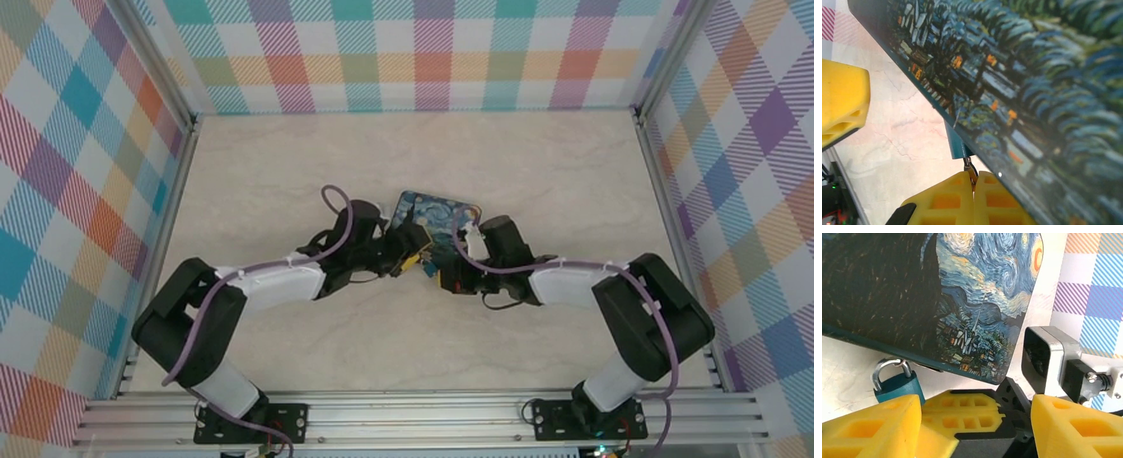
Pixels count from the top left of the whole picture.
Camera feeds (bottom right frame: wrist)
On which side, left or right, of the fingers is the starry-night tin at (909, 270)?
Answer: left
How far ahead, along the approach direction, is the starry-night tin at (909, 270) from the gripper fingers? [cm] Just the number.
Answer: 1.2
